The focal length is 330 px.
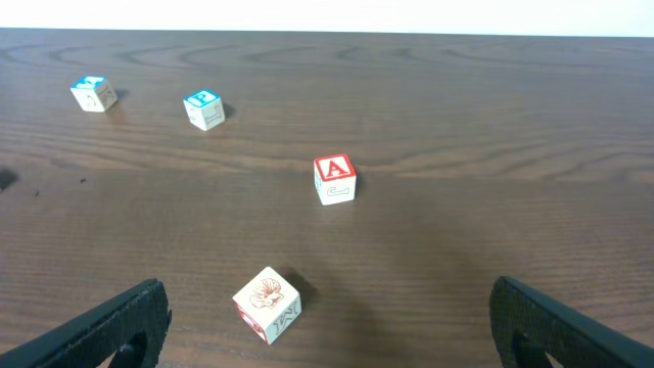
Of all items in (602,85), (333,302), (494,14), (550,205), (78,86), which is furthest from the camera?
(494,14)

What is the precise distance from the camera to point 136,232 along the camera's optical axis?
0.28 meters

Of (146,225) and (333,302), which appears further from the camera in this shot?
(146,225)

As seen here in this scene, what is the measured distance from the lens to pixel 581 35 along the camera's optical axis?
21.82 inches

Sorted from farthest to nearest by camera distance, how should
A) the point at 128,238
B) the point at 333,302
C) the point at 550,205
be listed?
the point at 550,205 → the point at 128,238 → the point at 333,302

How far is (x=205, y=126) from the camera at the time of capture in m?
0.36

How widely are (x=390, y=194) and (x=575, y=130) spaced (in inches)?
9.55

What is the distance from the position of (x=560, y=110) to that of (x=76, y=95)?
575 mm

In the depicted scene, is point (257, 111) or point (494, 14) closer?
point (257, 111)

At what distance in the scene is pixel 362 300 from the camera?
9.21 inches

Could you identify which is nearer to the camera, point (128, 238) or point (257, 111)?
point (128, 238)

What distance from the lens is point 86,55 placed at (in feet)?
1.66

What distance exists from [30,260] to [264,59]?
0.36m

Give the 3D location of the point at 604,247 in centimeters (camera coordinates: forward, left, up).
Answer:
(26.3, -22.5, -5.2)

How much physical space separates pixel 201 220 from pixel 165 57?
0.33m

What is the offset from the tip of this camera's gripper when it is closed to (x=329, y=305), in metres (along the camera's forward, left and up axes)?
(0.137, -0.004, -0.051)

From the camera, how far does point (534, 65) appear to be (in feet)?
1.56

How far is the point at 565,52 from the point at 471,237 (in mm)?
423

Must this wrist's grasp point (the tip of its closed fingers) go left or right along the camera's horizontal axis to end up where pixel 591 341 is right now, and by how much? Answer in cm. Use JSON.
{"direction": "right", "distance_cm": 4.9}

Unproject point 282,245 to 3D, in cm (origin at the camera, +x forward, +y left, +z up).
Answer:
(26.5, 3.3, -5.1)

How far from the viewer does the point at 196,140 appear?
1.176 feet

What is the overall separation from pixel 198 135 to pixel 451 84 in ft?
1.07

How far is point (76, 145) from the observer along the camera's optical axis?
353 mm

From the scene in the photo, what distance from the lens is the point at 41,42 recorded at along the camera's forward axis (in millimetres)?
538

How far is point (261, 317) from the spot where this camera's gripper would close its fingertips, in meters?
0.12

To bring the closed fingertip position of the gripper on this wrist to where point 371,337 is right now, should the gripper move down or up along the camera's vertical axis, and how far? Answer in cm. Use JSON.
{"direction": "down", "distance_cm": 6.7}

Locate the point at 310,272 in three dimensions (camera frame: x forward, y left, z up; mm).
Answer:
(249, 10, -68)
